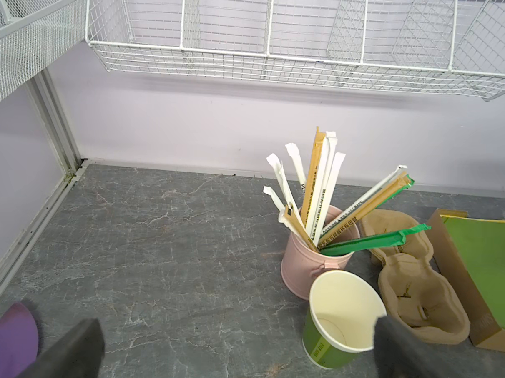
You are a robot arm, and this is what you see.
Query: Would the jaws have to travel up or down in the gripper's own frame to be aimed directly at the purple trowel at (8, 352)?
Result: It's down.
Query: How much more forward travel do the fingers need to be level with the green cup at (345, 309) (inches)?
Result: About 8.0 inches, forward only.
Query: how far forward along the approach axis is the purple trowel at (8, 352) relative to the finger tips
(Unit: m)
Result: That'd be 0.178 meters.
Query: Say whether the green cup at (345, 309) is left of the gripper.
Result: Nope.
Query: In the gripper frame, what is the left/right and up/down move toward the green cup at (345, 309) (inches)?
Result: Shift 6.2 inches to the right and 9.3 inches down.
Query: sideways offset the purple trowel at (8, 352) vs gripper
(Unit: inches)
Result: That's 11.6 inches to the left.
